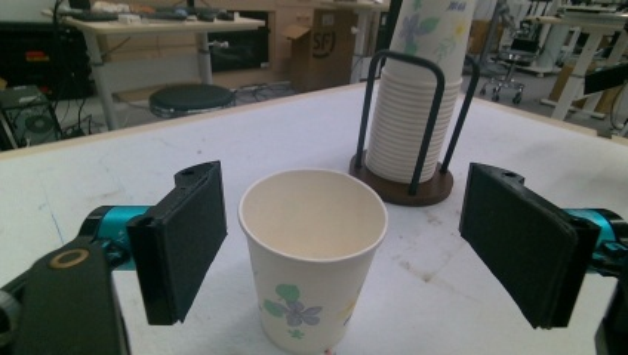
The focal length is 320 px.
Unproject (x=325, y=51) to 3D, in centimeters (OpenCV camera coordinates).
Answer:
(8.8, -102.2, 259.4)

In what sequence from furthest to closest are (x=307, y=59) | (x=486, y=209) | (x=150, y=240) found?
1. (x=307, y=59)
2. (x=486, y=209)
3. (x=150, y=240)

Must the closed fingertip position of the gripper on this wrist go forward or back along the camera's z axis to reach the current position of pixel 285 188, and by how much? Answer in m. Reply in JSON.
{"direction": "forward", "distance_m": 0.058}

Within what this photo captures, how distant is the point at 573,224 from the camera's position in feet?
0.216

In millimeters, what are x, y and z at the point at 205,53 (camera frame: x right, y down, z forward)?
(-628, -712, 1845)

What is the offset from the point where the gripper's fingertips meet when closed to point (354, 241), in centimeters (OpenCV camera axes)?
(1.2, 2.7, 5.9)

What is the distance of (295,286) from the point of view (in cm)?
14.1

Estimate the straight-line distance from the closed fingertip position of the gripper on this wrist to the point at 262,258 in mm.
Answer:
45

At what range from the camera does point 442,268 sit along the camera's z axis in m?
0.237

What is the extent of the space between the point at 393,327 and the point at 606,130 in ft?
9.992

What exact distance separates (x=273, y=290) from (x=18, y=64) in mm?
2600

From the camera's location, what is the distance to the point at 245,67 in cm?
271.6

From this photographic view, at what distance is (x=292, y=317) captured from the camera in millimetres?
157

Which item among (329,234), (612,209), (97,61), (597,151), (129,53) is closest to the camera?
(329,234)

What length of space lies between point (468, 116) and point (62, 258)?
23.23 inches

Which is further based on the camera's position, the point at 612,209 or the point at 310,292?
the point at 612,209

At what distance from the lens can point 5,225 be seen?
24.7cm

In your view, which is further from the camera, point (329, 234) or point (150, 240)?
point (329, 234)

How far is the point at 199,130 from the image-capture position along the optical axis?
42.1 centimetres

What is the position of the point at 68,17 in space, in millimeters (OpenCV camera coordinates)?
(-972, -637, 1264)

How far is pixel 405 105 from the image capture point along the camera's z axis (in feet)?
0.913

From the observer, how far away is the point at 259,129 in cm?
43.7

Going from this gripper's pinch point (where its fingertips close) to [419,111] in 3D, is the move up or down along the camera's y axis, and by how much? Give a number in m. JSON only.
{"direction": "up", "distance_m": 0.064}

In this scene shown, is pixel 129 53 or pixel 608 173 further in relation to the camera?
pixel 129 53

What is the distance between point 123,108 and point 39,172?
83.91 inches

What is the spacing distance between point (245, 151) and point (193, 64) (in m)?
1.754

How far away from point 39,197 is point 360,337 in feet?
0.961
